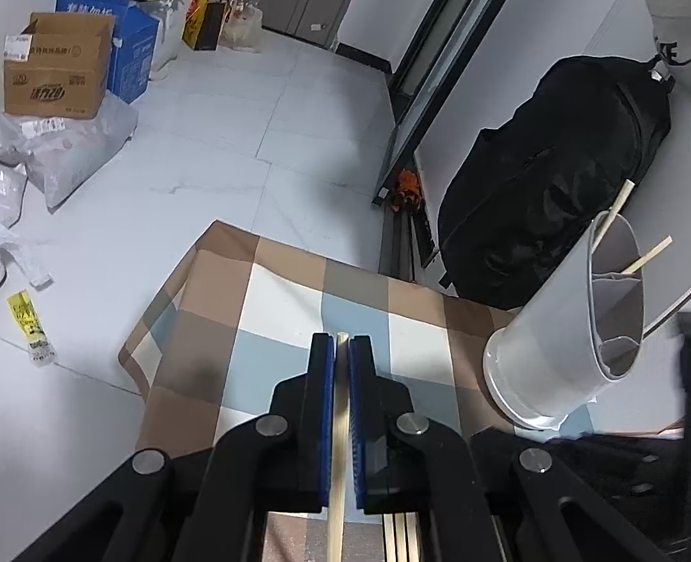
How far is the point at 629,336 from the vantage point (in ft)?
0.94

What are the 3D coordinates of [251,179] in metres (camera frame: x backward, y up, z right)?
(-1.041, 0.277, -0.260)

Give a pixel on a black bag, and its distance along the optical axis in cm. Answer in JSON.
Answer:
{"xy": [551, 193], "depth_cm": 46.3}

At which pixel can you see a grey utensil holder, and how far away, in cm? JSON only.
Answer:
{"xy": [569, 327], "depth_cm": 25.1}

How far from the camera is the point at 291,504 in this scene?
6.6 centimetres

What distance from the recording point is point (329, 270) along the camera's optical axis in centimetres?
34.8

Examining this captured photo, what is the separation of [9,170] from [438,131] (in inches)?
50.31

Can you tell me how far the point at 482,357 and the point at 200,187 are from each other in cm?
83.1

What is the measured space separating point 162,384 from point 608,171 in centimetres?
51.3

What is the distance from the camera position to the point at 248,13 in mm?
1509

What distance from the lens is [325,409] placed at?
0.275ft

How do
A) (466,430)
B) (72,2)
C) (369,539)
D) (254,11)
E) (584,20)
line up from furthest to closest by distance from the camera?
(254,11) > (72,2) > (584,20) > (466,430) > (369,539)

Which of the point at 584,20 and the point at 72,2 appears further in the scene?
the point at 72,2

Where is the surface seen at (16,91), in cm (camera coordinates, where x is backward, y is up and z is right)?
(-59.0, 41.9, -76.4)

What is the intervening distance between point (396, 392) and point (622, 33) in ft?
2.64

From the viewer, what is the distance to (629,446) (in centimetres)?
17.9

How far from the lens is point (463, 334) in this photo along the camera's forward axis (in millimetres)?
366

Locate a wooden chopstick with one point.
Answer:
(336, 507)

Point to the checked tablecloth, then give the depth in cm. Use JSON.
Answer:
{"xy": [275, 302], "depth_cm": 30.1}

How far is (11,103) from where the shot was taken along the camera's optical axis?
0.60m

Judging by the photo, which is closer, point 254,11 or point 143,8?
point 143,8
